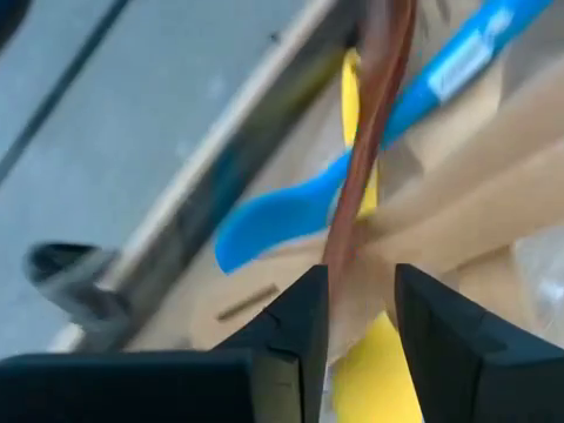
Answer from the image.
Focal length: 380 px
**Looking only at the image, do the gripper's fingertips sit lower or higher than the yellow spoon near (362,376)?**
Higher

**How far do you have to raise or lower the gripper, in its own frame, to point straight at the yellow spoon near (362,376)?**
Down 7.6cm

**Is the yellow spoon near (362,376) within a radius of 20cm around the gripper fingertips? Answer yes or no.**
Yes

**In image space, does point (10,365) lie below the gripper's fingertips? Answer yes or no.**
Yes

